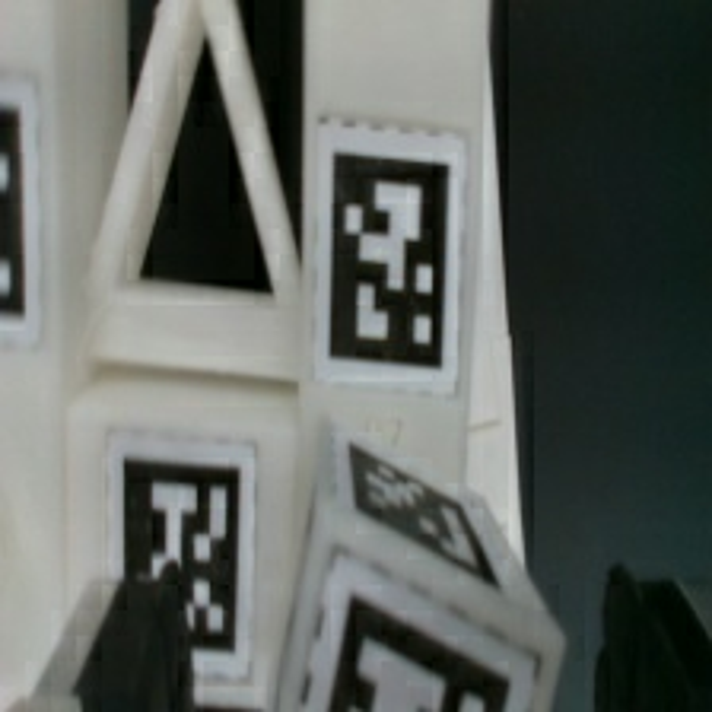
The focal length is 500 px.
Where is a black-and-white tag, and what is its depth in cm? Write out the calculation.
Position in the image: (389, 201)
Opposite edges: (319, 255), (459, 259)
Size in pixels = sqrt((459 - 319)^2 + (259 - 255)^2) = 140 px
Real size ≈ 2.4 cm
Distance from the camera = focal length * real size / size in pixels = 500 * 2.4 / 140 = 8.6 cm
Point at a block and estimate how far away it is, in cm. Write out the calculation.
Position in the image: (411, 595)
Opposite edges: (303, 569), (544, 612)
Size in pixels = sqrt((544 - 303)^2 + (612 - 569)^2) = 245 px
Real size ≈ 2.9 cm
Distance from the camera = focal length * real size / size in pixels = 500 * 2.9 / 245 = 5.9 cm
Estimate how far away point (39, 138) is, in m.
0.081
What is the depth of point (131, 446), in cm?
8.7
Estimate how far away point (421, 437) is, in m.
0.090
